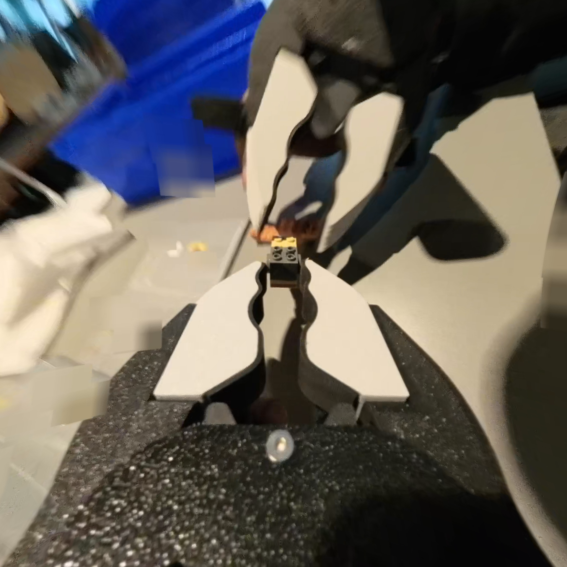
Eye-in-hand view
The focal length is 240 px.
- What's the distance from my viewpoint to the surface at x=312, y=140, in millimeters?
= 174
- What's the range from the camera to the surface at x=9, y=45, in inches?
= 64.5
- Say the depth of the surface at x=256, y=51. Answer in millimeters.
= 125
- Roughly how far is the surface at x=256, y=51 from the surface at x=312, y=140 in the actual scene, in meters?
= 0.063
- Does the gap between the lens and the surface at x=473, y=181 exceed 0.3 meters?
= No
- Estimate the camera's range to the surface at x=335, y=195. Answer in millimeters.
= 140
